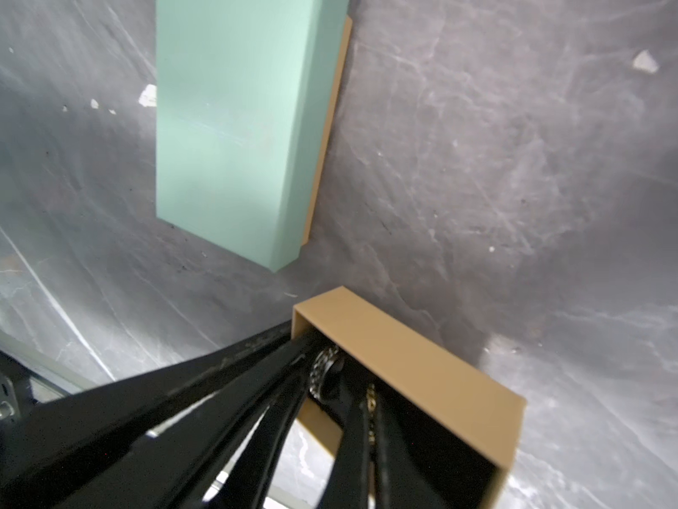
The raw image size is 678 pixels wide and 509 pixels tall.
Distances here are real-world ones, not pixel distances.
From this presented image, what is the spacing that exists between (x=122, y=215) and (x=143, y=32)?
0.083 meters

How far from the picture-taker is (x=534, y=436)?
111mm

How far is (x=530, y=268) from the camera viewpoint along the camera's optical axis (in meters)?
0.093

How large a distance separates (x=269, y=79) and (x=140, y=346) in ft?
0.594

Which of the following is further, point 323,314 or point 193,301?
point 193,301

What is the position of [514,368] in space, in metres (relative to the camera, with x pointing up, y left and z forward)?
(-0.041, -0.068, 0.105)

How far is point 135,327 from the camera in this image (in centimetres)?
18.6

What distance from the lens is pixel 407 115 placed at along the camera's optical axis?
9.4 cm

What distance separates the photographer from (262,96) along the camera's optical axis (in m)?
0.081

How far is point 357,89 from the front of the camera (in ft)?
0.320

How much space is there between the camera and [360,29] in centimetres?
9.2

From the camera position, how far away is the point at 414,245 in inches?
4.17

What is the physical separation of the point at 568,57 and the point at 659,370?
99 millimetres

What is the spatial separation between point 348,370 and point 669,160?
0.382 ft

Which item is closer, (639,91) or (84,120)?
(639,91)

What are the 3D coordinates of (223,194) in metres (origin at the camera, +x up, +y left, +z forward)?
(0.018, 0.037, 0.096)

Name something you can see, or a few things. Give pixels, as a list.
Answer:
- thin studded ring [370,409]
